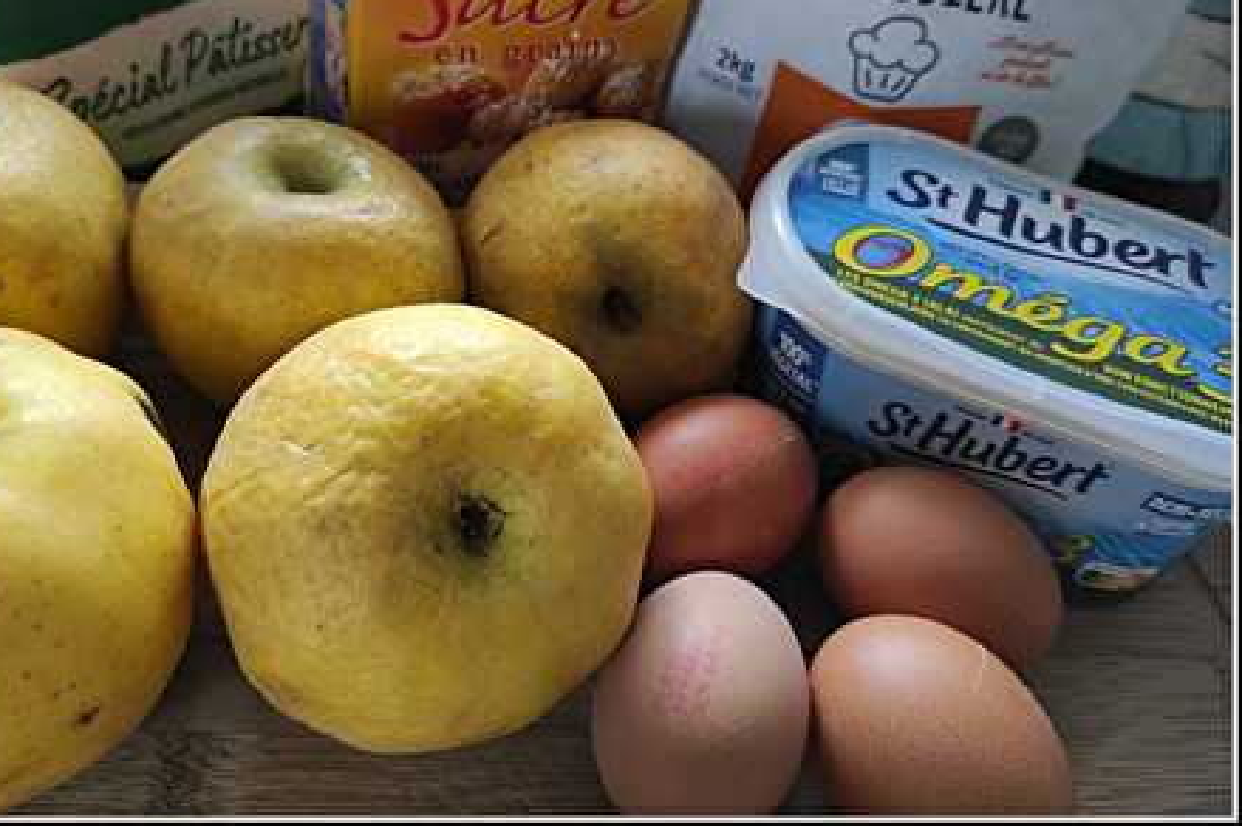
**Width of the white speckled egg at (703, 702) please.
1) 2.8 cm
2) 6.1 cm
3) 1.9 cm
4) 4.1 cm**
4) 4.1 cm

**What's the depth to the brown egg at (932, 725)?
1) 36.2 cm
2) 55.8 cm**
1) 36.2 cm

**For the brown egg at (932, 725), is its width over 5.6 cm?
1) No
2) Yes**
1) No

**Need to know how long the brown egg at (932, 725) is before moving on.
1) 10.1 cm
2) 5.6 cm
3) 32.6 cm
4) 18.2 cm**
2) 5.6 cm

